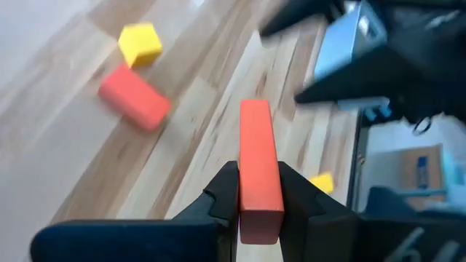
<question>how long is the bar</question>
<answer>6.5 cm</answer>
<question>how wide the bar is?</question>
<answer>1.5 cm</answer>
<question>how far away is the bar from the camera in this shot</question>
<answer>8.8 cm</answer>
